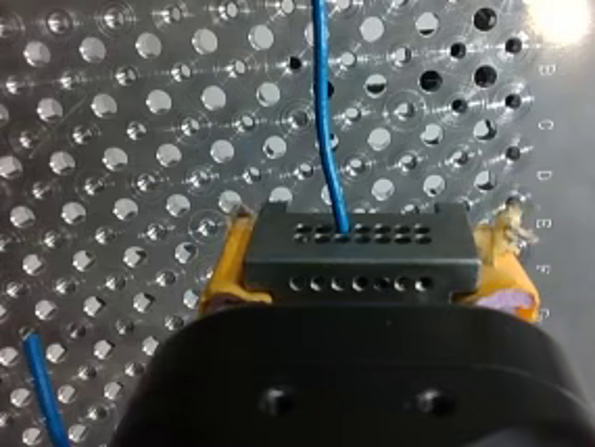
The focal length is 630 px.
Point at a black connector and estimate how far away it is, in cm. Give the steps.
Position in the image: (358, 245)
Edges: (245, 253), (477, 253)
Size in pixels = 477 - 245 = 232 px
Actual size ~ 4.5 cm
Depth = focal length * actual size / size in pixels = 630 * 4.5 / 232 = 12.2 cm
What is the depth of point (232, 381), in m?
0.08
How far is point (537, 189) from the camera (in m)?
0.25
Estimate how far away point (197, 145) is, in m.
0.24
